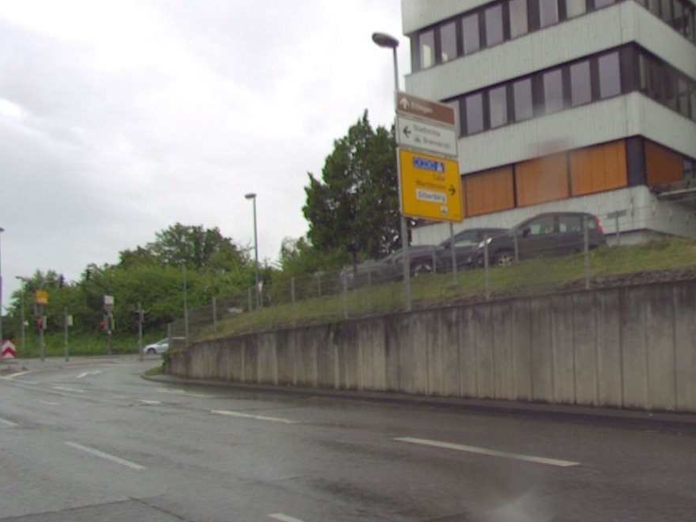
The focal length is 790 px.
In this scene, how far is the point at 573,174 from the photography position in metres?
27.9

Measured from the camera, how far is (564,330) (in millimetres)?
13142

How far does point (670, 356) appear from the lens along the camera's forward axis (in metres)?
11.3

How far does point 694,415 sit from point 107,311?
224ft

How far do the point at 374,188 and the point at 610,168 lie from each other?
12.9 m

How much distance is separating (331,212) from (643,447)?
92.7 feet

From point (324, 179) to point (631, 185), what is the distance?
18.5 metres

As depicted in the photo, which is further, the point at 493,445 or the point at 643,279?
the point at 493,445

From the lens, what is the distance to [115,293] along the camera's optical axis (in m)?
84.4

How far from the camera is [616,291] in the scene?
40.2ft

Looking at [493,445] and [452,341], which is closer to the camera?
[493,445]

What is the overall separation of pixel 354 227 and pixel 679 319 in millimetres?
25812

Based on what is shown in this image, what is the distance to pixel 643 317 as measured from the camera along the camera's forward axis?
1180cm

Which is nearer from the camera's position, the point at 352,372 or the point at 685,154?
the point at 352,372

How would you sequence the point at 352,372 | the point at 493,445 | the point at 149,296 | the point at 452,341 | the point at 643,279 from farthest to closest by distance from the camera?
the point at 149,296 > the point at 352,372 > the point at 452,341 > the point at 493,445 > the point at 643,279

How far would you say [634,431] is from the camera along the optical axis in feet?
37.3

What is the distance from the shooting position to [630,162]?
86.6 ft

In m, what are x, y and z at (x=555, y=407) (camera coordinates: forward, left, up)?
(13.12, -3.55, -2.43)

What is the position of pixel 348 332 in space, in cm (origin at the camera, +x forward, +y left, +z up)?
(1886, -5, -164)

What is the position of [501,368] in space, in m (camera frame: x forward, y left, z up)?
(14.39, -2.84, -1.93)

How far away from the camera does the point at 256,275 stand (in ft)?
265

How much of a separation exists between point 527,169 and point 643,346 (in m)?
18.4

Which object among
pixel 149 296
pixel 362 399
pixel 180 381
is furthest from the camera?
pixel 149 296
